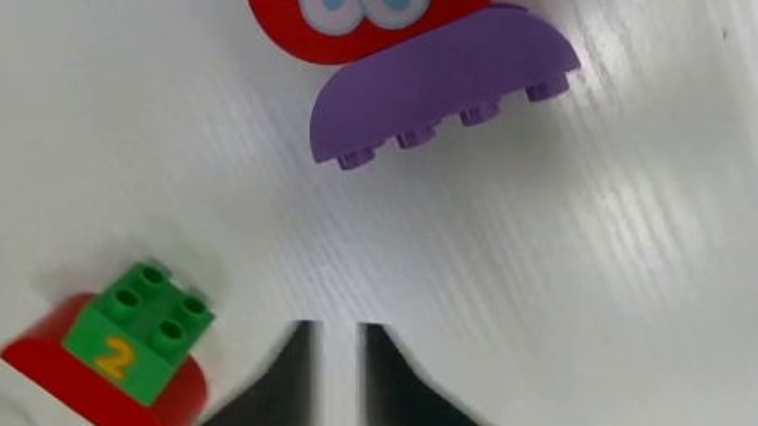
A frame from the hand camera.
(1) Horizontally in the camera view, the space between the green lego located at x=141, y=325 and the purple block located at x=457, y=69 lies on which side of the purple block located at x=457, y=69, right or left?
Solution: left
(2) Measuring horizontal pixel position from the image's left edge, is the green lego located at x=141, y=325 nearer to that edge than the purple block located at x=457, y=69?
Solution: yes
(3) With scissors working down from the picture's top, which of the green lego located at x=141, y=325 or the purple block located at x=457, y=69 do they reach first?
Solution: the purple block
